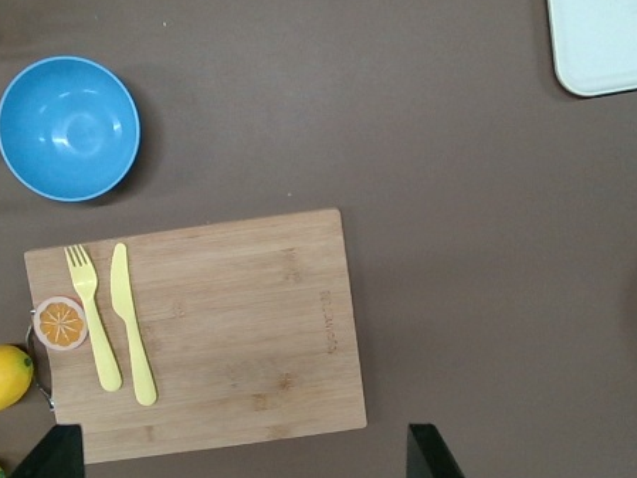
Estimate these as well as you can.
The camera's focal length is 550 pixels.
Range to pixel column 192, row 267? 55.7 cm
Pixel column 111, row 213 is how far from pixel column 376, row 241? 27.9 cm
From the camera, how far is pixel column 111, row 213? 56.0 cm
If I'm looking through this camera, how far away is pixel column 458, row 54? 56.4 cm
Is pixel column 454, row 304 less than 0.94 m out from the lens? yes
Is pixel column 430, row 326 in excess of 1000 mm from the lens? no
